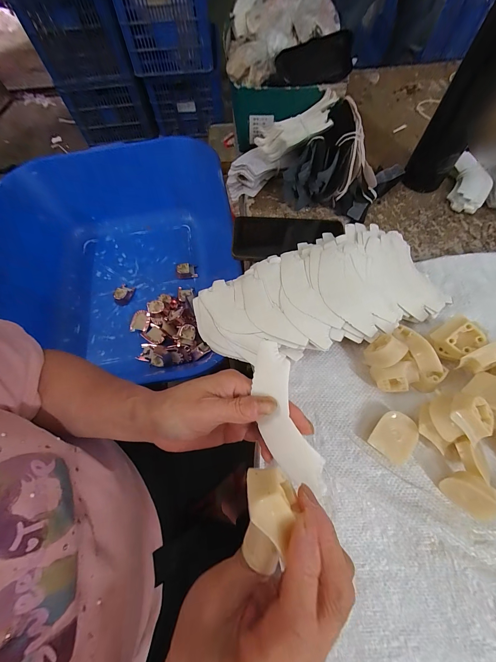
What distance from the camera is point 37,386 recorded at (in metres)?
0.26

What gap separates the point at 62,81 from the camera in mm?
1324

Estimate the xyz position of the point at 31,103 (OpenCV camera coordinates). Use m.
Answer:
(-1.423, -1.492, 1.770)

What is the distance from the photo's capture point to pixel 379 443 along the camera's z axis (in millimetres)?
279

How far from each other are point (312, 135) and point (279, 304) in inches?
11.31

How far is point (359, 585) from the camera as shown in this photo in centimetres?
24.0

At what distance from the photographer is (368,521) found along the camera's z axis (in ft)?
0.85

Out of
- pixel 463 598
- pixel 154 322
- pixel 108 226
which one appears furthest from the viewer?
pixel 108 226

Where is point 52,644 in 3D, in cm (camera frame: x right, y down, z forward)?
(-12.1, 19.3, 16.6)

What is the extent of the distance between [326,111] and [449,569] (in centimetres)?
58.2

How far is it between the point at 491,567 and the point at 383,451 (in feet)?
0.40

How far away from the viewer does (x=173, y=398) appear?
214mm

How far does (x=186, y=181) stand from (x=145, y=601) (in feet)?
2.49

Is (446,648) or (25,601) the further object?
(446,648)

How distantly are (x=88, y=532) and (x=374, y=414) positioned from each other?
0.967ft

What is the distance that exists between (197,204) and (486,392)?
69.8cm

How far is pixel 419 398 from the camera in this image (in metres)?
0.31

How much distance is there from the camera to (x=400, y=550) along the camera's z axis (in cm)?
25.0

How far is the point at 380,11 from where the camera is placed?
161.9 centimetres

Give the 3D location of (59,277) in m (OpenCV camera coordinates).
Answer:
(-0.487, -0.137, 0.697)

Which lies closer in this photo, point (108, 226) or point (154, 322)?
point (154, 322)

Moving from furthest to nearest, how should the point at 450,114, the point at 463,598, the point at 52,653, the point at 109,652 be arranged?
the point at 450,114
the point at 463,598
the point at 109,652
the point at 52,653
